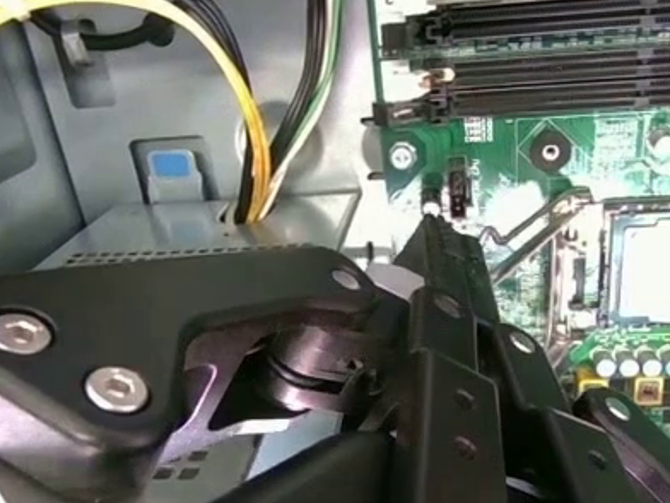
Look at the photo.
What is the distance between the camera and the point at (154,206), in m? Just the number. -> 0.235
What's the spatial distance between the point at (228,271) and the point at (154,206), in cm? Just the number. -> 14.3
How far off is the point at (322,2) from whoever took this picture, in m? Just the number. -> 0.189
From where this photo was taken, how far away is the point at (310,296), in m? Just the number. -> 0.104
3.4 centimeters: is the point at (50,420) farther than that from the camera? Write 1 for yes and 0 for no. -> 1
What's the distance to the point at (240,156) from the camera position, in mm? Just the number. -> 227
